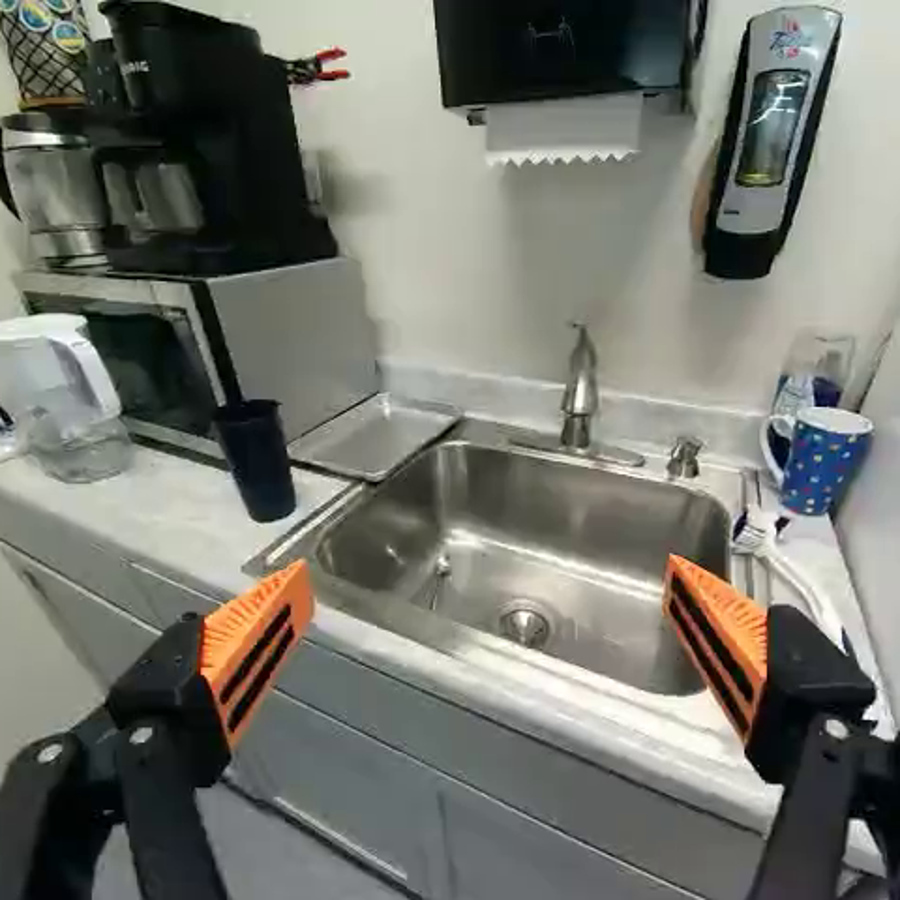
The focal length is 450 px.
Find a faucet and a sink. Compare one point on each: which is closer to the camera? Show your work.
Faucet: pixel (580, 390), depth: about 75.5 cm
Sink: pixel (514, 544), depth: about 87.9 cm
Depths: 75.5 < 87.9
Closer: faucet
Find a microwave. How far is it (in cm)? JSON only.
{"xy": [282, 347], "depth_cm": 76.1}
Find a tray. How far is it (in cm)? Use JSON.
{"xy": [372, 434], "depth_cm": 89.8}
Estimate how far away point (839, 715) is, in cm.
11.1
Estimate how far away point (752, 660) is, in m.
0.122
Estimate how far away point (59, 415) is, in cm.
69.1
